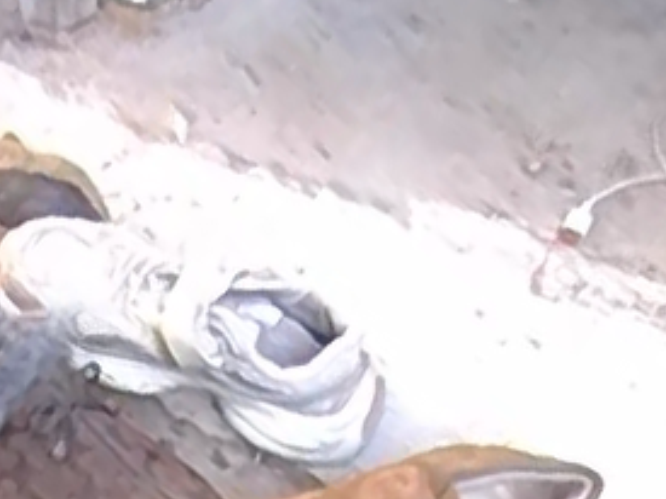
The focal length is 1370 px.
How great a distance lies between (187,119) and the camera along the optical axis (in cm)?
104.5

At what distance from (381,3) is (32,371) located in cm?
62.9

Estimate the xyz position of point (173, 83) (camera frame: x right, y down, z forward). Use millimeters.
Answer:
(-127, -131, 1084)

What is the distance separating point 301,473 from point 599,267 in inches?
10.34

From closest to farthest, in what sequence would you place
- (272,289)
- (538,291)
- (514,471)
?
(514,471), (272,289), (538,291)

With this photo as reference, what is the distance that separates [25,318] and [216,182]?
0.839ft

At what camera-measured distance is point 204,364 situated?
74.3 centimetres

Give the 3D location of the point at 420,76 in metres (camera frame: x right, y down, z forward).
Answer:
(0.069, -0.139, 1.132)

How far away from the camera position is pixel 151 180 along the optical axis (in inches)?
38.89

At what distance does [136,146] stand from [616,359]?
1.242ft

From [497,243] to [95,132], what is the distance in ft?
1.016

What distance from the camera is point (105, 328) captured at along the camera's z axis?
758 millimetres

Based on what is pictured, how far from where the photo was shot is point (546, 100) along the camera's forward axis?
1110 millimetres

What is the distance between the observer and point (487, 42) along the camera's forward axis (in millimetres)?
1185

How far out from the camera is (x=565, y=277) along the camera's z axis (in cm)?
92.7

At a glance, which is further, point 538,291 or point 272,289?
point 538,291

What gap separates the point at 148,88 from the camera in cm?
107.8

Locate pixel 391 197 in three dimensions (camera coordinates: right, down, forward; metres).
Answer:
(0.040, -0.036, 0.984)

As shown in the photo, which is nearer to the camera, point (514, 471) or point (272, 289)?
point (514, 471)

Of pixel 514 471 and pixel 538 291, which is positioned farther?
pixel 538 291

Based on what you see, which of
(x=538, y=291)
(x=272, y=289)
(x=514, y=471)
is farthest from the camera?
(x=538, y=291)

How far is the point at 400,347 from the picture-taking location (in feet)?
2.919

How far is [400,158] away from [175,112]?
175 mm
